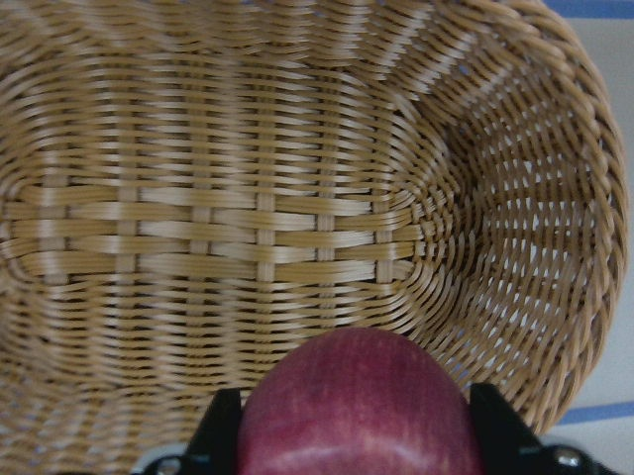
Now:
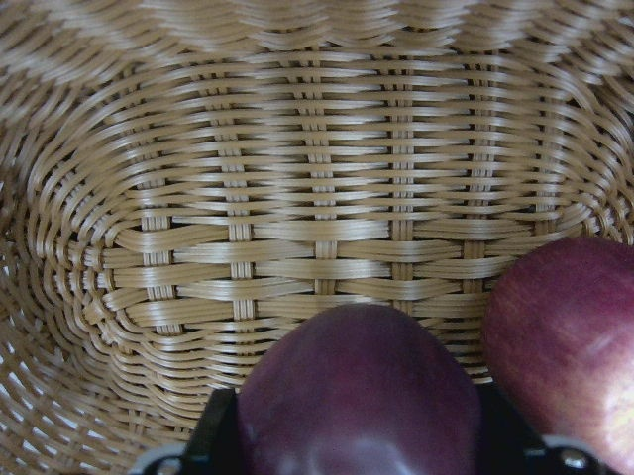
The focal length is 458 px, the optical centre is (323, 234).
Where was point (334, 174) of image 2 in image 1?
[210, 151]
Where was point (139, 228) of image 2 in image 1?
[40, 184]
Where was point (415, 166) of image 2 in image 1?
[276, 150]
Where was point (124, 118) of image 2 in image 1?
[39, 91]
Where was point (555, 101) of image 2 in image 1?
[385, 110]
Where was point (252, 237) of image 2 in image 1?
[138, 200]
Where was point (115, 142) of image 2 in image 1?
[28, 111]
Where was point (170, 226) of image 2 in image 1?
[69, 184]
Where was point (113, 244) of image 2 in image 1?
[15, 198]
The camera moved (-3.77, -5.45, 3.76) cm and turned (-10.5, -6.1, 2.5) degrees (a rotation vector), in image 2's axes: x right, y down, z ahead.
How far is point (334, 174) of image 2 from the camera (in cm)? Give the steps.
Match in image 1: (210, 151)
Lens distortion: small
Without the rotation = (210, 151) rotated by (10.5, 6.1, -2.5) degrees = (251, 67)
Disparity in y = 67 − 174 = -107 px
Pixels from centre = 67 − 234 = -167 px
Depth = (focal length × move down − pixels from centre × move ahead) / disparity = (458 × (-5.45) − (-167) × 3.76) / (-107) = (-2496.1 − (-627.92)) / (-107) = -1868.18 / (-107) = 17.5 cm
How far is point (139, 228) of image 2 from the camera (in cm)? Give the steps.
Match in image 1: (40, 184)
Lens distortion: small
Without the rotation = (40, 184) rotated by (10.5, 6.1, -2.5) degrees = (92, 113)
Disparity in y = 113 − 228 = -115 px
Pixels from centre = 113 − 234 = -121 px
Depth = (focal length × move down − pixels from centre × move ahead) / disparity = (458 × (-5.45) − (-121) × 3.76) / (-115) = (-2496.1 − (-454.96)) / (-115) = -2041.14 / (-115) = 17.7 cm
